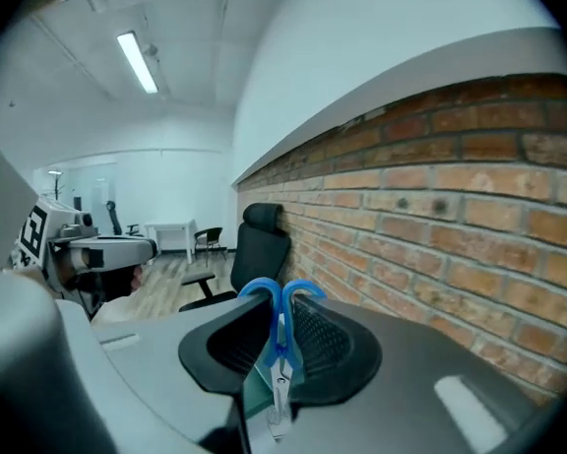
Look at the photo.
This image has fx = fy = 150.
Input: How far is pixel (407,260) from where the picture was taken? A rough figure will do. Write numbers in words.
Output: Eleven inches
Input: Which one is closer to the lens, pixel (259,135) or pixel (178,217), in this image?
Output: Pixel (259,135)
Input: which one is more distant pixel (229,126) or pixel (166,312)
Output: Pixel (229,126)
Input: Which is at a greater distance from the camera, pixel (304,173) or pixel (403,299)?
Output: Pixel (304,173)
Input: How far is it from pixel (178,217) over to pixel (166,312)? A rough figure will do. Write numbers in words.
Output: Seventy-two inches
